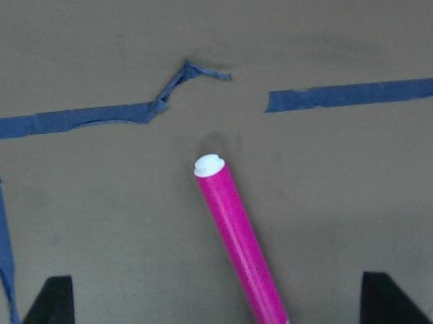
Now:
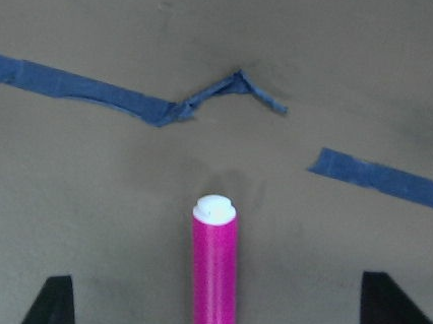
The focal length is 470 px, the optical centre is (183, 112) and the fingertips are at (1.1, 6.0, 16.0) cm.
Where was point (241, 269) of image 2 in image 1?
[247, 202]
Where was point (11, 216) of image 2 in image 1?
[70, 226]
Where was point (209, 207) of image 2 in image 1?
[203, 165]
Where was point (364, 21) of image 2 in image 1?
out of view
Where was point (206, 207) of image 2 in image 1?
[201, 166]
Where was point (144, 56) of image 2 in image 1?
[117, 78]
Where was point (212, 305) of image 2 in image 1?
[234, 233]
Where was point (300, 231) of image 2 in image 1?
[278, 157]
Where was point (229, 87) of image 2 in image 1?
[184, 76]
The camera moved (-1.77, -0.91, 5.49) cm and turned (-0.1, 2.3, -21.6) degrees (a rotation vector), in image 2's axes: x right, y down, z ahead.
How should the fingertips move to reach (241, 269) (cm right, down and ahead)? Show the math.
In image 1: (247, 202)
Lens distortion: small
Without the rotation = (247, 202) rotated by (0.1, -2.3, 21.6) degrees = (191, 215)
Shift in y = 215 - 269 = -54 px
Pixels from centre = 215 - 112 = 103 px
Depth = (focal length * move down - pixels from centre * move ahead) / shift = (470 * (-0.91) - 103 * 5.49) / (-54) = (-427.7 - 565.47) / (-54) = -993.17 / (-54) = 18.4 cm
Right of the camera = (x - centre x) * depth / focal length = (241 - 183) * 18.4 / 470 = 2.3 cm
Down from the camera = (y - centre y) * depth / focal length = (269 - 112) * 18.4 / 470 = 6.1 cm
Offset = (right, down, depth) - fingertips = (2.3, 6.1, 18.4) - (1.1, 6.0, 16.0) = (1.2, 0.1, 2.4) cm
Between the fingers? no
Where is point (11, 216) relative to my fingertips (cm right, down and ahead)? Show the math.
In image 1: (70, 226)
Lens distortion: small
Without the rotation = (70, 226) rotated by (0.1, -2.3, 21.6) degrees = (16, 173)
Shift in y = 173 - 216 = -43 px
Pixels from centre = 173 - 112 = 61 px
Depth = (focal length * move down - pixels from centre * move ahead) / shift = (470 * (-0.91) - 61 * 5.49) / (-43) = (-427.7 - 334.89) / (-43) = -762.59 / (-43) = 17.7 cm
Right of the camera = (x - centre x) * depth / focal length = (11 - 183) * 17.7 / 470 = -6.5 cm
Down from the camera = (y - centre y) * depth / focal length = (216 - 112) * 17.7 / 470 = 3.9 cm
Offset = (right, down, depth) - fingertips = (-6.5, 3.9, 17.7) - (1.1, 6.0, 16.0) = (-7.6, -2.1, 1.7) cm
Between the fingers? no
